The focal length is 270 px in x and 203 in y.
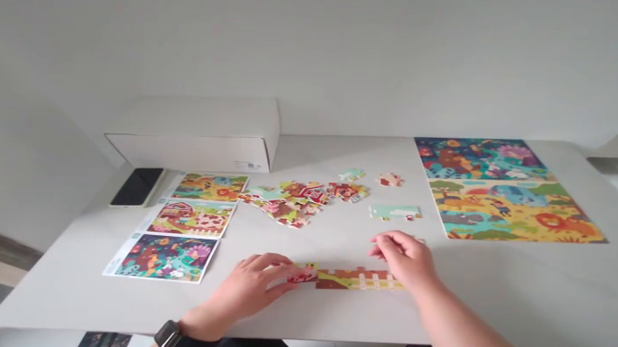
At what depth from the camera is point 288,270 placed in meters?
0.395

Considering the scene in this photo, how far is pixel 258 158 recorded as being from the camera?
729 millimetres

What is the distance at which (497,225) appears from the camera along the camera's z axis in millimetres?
560

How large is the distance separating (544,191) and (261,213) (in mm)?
678

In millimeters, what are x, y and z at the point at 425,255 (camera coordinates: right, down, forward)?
(180, 165, 391)

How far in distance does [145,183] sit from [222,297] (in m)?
0.525

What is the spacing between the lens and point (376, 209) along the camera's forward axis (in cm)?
59.8

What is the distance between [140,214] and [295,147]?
0.437 m

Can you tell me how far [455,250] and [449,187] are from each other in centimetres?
23.1

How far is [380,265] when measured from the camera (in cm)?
45.8

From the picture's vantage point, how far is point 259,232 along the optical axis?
0.537m

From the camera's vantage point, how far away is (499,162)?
2.502 ft

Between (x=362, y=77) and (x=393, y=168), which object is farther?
(x=362, y=77)

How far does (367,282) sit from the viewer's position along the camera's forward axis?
42.8 centimetres

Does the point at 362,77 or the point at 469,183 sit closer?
the point at 469,183

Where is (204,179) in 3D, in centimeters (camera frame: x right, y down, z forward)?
(-25.7, 2.3, 69.4)

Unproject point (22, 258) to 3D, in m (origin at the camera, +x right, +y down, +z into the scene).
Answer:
(-0.722, 0.278, 0.637)

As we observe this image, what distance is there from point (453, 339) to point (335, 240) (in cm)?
28.4

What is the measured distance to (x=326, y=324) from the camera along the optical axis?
0.377 metres

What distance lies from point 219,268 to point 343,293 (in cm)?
23.4
